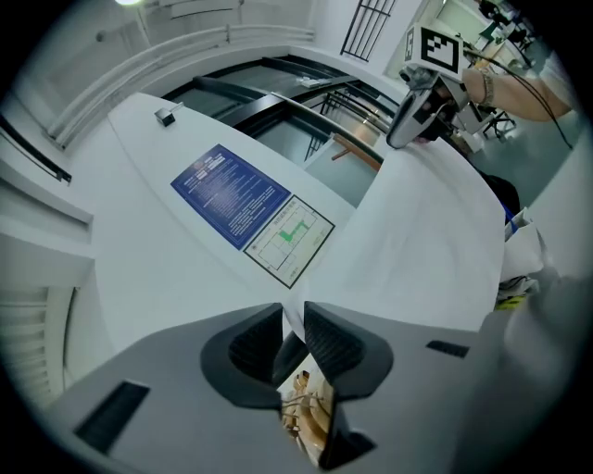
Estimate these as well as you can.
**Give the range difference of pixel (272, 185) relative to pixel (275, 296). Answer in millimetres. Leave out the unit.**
101

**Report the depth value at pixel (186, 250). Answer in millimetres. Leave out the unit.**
436

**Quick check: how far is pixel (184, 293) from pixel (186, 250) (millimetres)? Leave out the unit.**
154

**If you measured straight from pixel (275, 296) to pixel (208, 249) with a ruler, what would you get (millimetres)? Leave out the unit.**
286

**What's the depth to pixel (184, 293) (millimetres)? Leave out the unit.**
400

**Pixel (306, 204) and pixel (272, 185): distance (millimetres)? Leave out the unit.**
155

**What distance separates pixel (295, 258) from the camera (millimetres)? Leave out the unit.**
490

